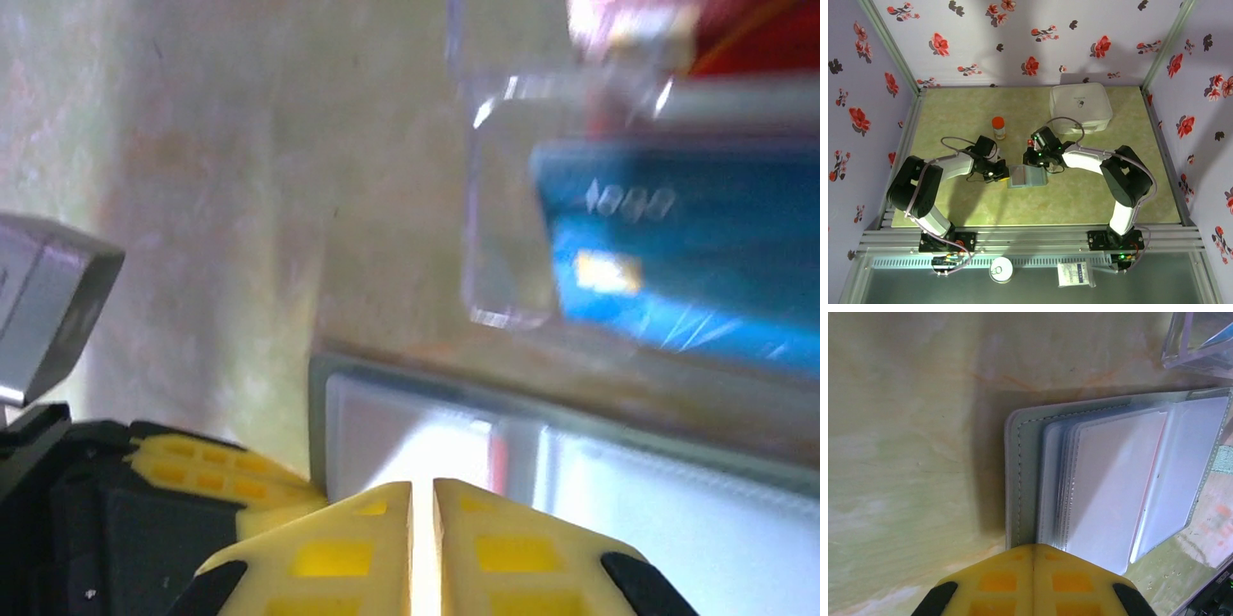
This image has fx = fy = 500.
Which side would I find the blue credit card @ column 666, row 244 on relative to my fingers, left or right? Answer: For the blue credit card @ column 666, row 244, it's right.
